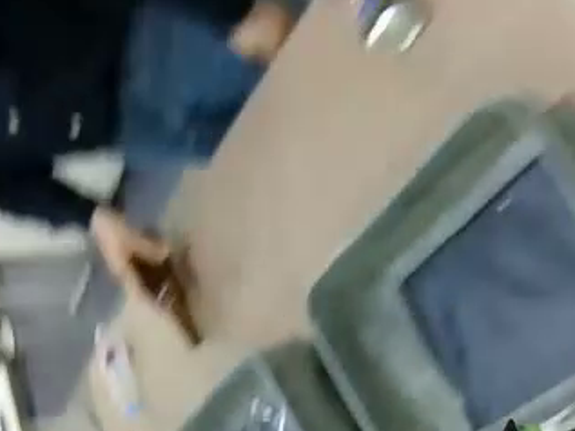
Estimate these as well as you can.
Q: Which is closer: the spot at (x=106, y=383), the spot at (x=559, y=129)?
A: The spot at (x=559, y=129).
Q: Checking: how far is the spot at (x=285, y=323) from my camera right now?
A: ~31.9 in.
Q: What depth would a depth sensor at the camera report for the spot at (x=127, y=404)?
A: ~45.7 in.
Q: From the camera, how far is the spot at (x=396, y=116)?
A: ~25.8 in.
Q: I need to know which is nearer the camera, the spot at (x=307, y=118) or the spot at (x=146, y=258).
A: The spot at (x=307, y=118).
